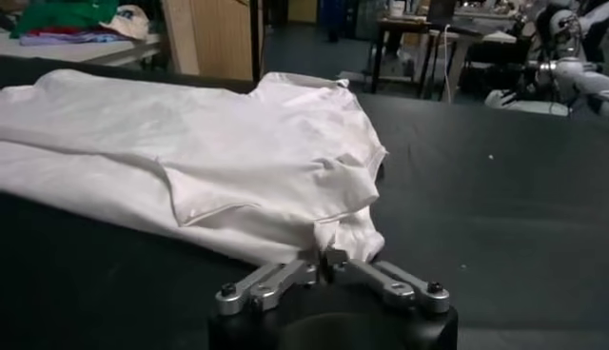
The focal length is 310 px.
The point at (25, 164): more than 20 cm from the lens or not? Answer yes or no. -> yes
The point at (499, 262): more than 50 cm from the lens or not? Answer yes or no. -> no
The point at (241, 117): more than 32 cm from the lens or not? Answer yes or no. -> yes
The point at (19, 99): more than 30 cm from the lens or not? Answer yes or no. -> yes
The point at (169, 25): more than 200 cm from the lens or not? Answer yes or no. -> no
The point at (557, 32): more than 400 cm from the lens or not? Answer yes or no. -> no
